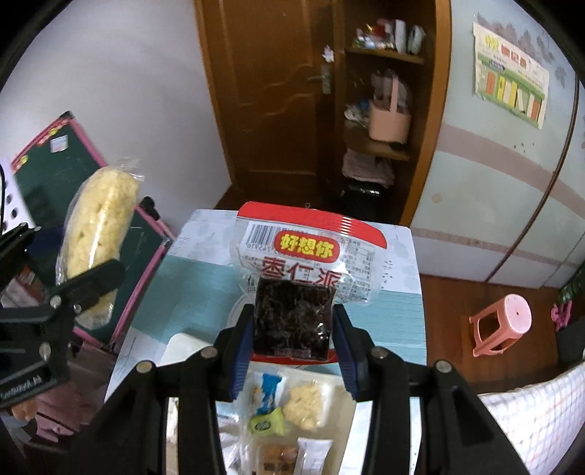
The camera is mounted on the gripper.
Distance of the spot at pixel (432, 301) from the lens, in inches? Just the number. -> 42.7
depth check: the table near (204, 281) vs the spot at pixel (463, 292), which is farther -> spot at pixel (463, 292)
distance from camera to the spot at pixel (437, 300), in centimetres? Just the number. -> 108.1
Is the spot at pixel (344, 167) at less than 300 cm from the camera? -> yes
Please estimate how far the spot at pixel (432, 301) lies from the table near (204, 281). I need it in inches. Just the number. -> 46.7
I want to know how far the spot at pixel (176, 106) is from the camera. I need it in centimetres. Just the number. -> 95.6
